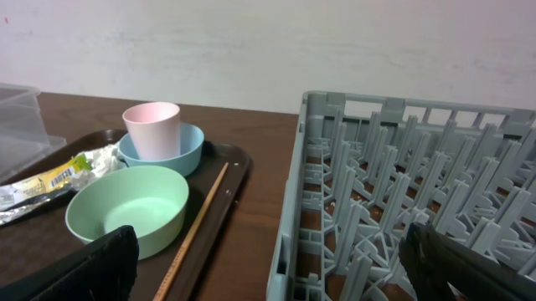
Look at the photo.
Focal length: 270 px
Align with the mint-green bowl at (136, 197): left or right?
left
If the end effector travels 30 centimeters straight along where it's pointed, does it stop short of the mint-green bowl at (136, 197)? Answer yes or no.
No
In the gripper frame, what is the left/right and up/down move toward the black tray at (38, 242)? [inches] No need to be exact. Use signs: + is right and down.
(-10, 6)
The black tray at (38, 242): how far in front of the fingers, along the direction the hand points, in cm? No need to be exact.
15
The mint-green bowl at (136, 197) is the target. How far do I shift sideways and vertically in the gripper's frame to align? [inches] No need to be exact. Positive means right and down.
(-6, 5)
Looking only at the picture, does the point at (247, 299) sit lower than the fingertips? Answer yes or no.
Yes
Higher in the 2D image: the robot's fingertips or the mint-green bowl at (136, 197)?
The mint-green bowl at (136, 197)
